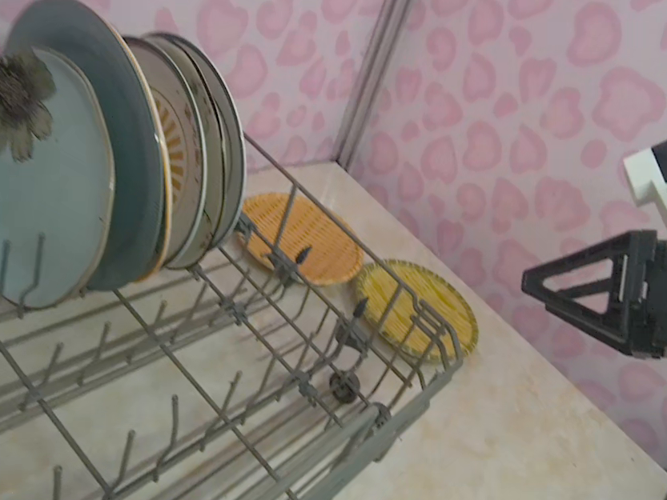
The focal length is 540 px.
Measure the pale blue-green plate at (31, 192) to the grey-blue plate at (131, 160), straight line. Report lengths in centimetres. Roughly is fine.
11 cm.
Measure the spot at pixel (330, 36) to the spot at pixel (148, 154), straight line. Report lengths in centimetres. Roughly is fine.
51 cm.
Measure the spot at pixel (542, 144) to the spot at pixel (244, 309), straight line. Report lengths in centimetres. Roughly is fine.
49 cm.
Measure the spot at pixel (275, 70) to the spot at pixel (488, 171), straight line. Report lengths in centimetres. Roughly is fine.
35 cm.
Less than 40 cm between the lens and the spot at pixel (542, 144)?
No.
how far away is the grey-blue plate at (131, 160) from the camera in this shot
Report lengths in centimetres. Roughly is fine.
43 cm.
